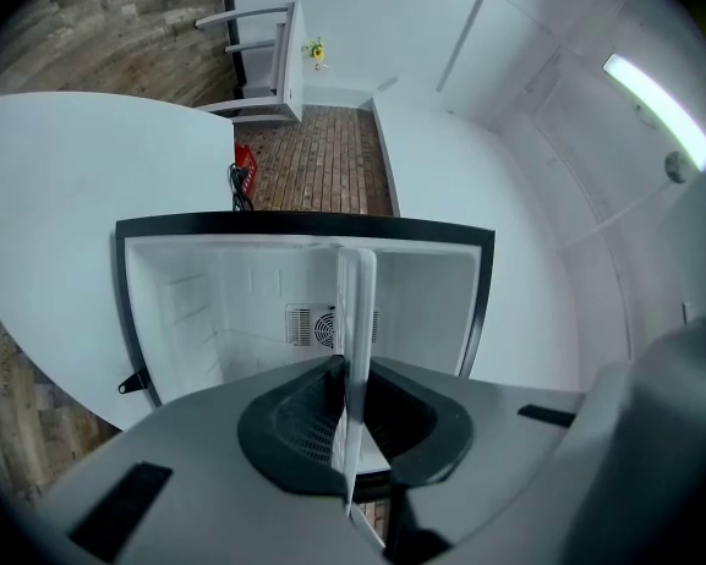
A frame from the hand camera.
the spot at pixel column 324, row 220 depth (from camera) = 14.3cm
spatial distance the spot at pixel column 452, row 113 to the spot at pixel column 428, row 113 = 39.7cm
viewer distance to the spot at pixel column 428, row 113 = 138.7cm
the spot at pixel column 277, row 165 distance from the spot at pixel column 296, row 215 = 128.5cm
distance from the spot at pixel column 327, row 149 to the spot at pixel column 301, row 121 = 49.4cm
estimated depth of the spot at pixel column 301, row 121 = 126.3cm
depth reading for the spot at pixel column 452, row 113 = 146.4cm
